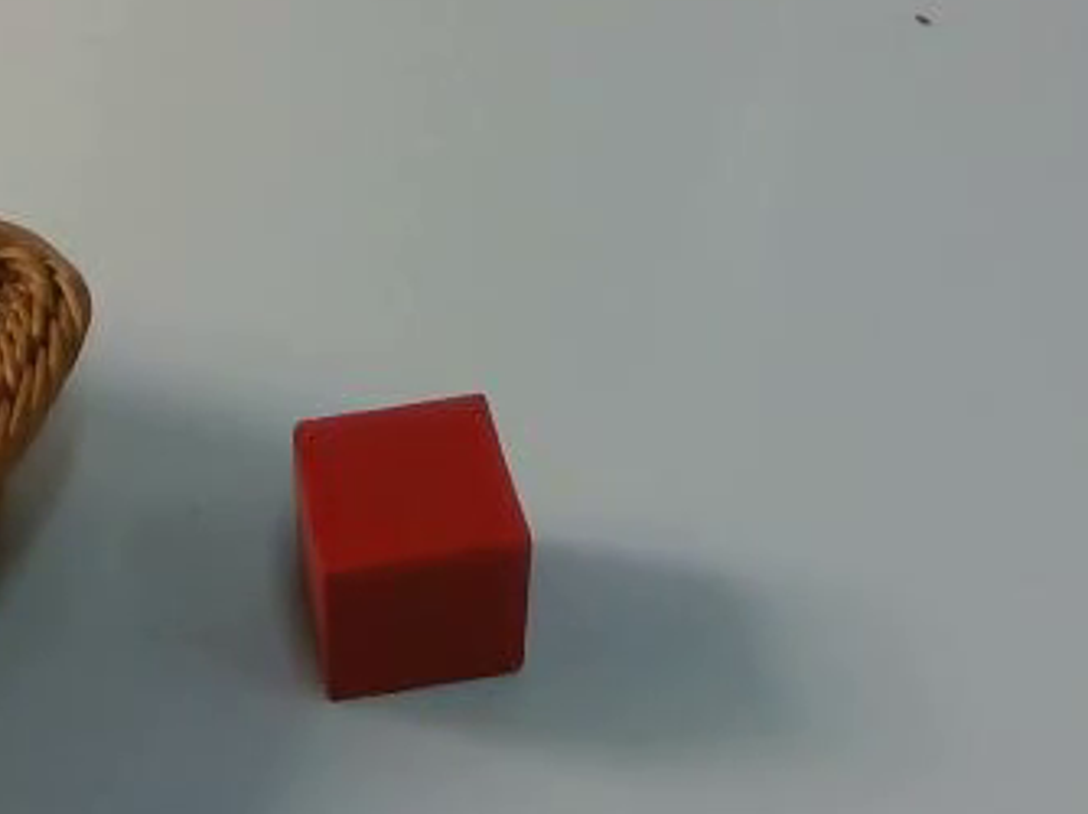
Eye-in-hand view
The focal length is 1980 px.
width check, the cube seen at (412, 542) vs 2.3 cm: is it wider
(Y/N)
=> Y.
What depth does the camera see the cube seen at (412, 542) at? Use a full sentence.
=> The cube seen at (412, 542) sits 460 mm from the camera.
